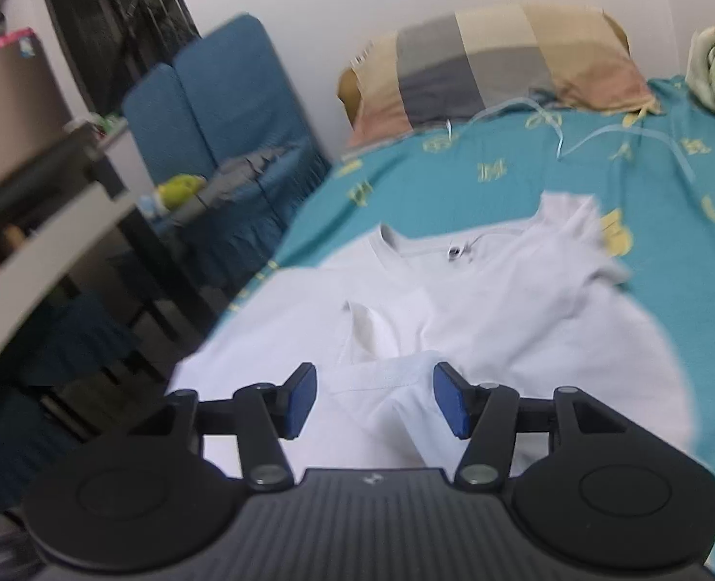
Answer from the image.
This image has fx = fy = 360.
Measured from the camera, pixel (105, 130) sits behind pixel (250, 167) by 458mm.
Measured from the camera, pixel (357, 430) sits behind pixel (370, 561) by 171mm.
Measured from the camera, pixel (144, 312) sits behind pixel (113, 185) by 763mm.
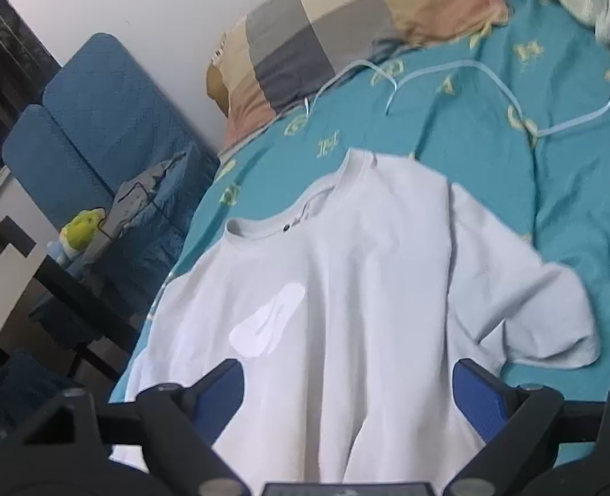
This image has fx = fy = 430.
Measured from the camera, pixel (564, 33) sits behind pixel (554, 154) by 122mm.
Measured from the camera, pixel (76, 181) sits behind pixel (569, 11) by 838mm.
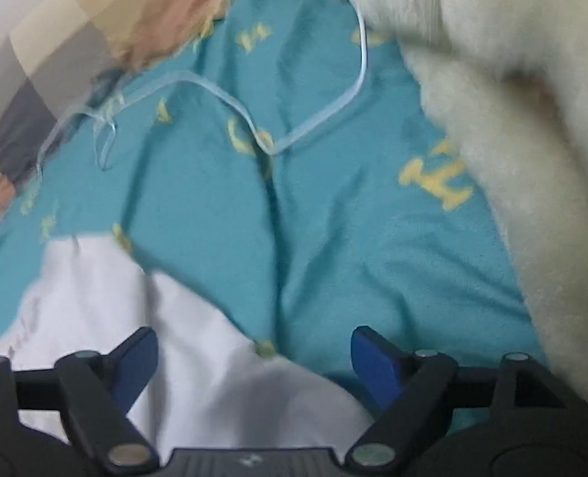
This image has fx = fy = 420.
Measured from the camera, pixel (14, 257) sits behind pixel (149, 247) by 173mm.
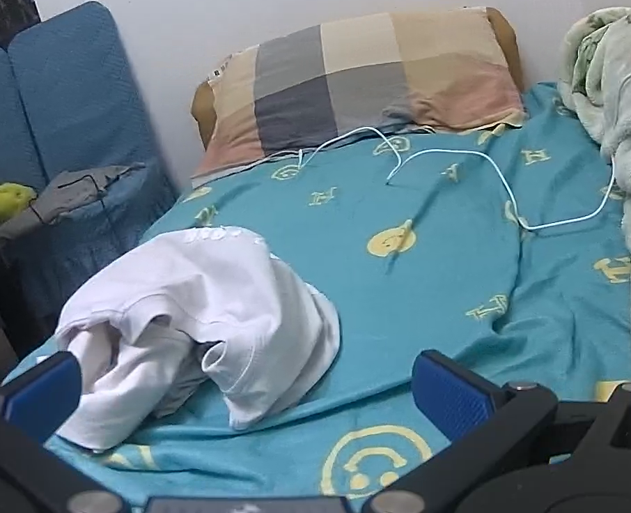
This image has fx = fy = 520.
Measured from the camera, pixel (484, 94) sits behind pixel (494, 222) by 369mm.
